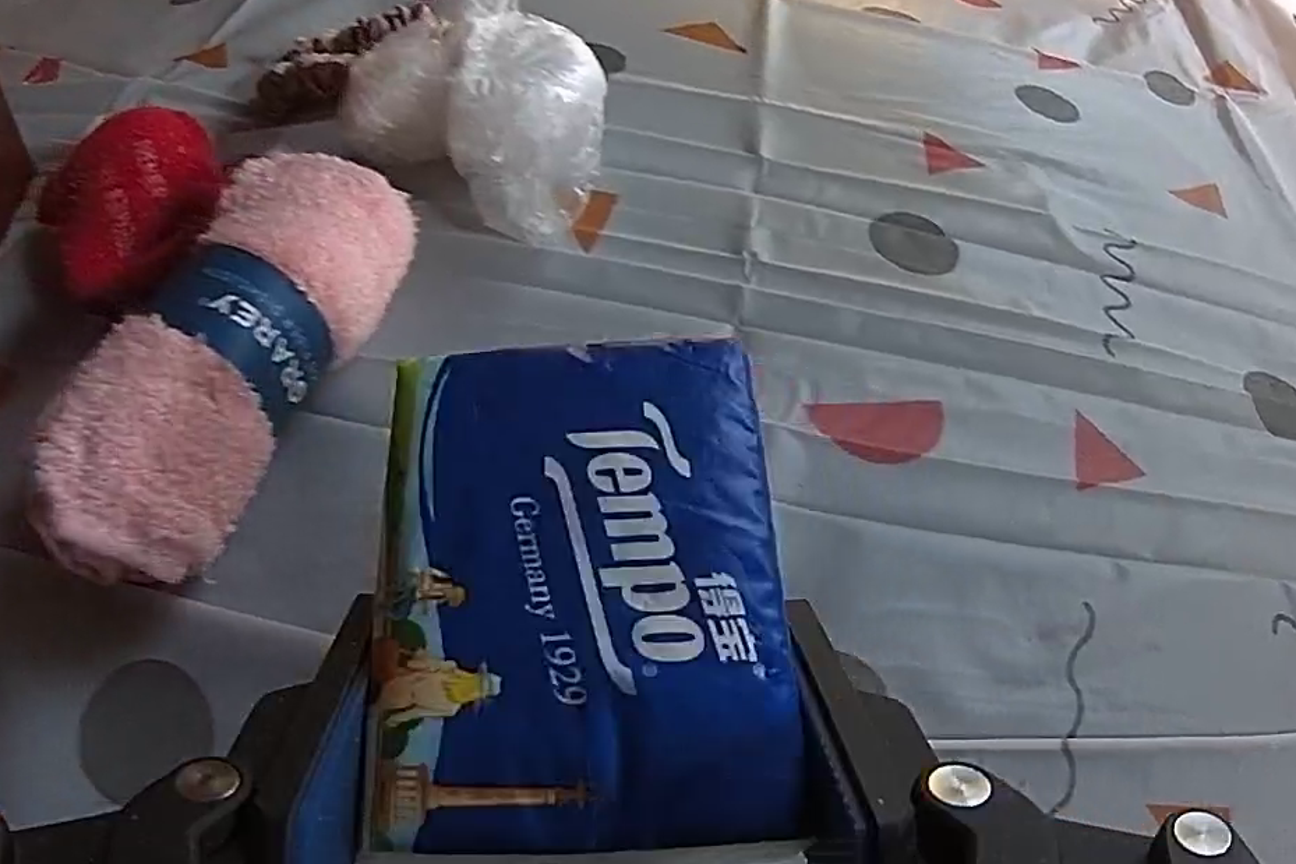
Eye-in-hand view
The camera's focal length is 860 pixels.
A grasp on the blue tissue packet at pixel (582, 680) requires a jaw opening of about 5.0 cm.
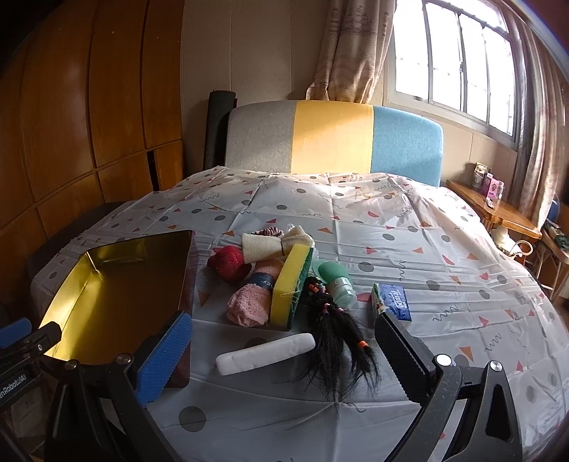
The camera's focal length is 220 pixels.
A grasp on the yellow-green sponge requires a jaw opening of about 3.1 cm.
